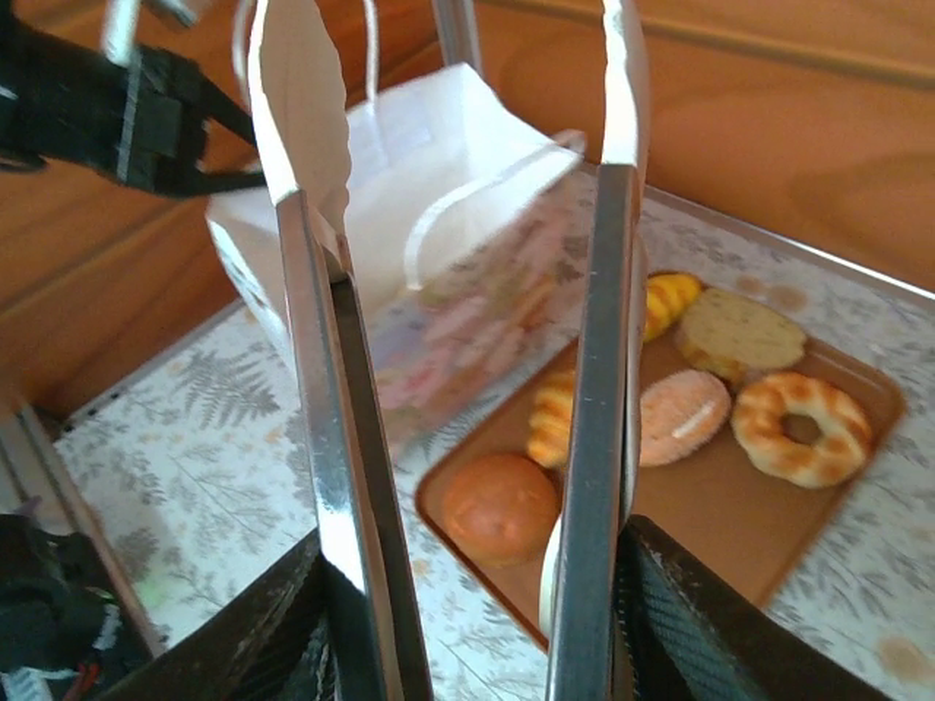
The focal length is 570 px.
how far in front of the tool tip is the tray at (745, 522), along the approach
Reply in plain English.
Close to 27.4 centimeters.
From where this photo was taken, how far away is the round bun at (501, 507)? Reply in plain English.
Roughly 44.7 centimeters from the viewpoint.
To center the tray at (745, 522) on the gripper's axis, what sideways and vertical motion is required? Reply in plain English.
The gripper should go 21.9 centimeters to the right and 25.2 centimeters down.
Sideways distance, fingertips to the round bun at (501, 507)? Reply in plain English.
Something like 2.2 centimeters to the right.
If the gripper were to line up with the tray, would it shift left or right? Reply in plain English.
Should be right.
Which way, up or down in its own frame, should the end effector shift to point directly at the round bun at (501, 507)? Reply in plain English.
The gripper should go down.
